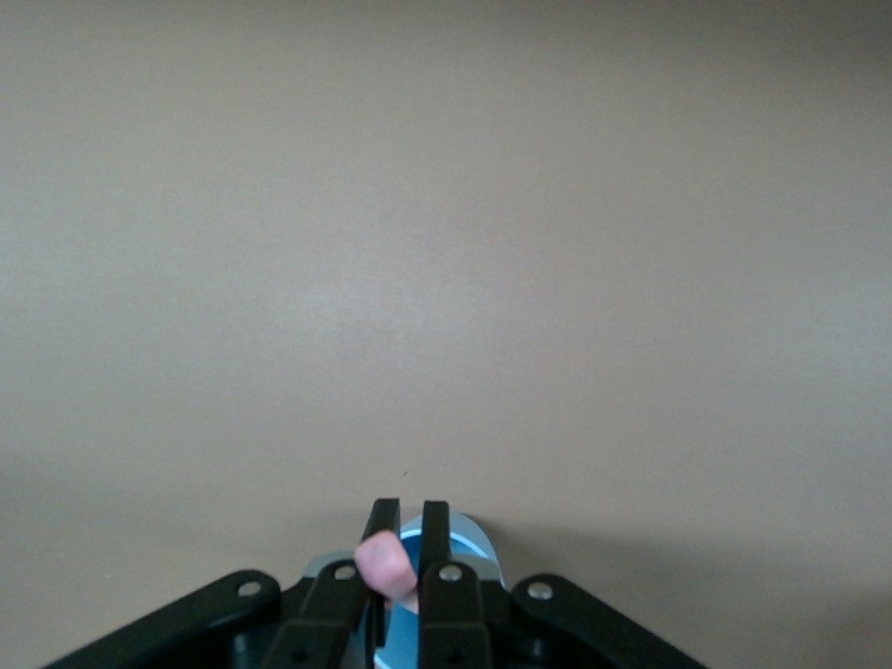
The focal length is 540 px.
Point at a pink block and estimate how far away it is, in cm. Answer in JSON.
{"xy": [388, 569], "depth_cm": 12.1}
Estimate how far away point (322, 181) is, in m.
0.414
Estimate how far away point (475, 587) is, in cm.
11.4
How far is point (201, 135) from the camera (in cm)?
42.7
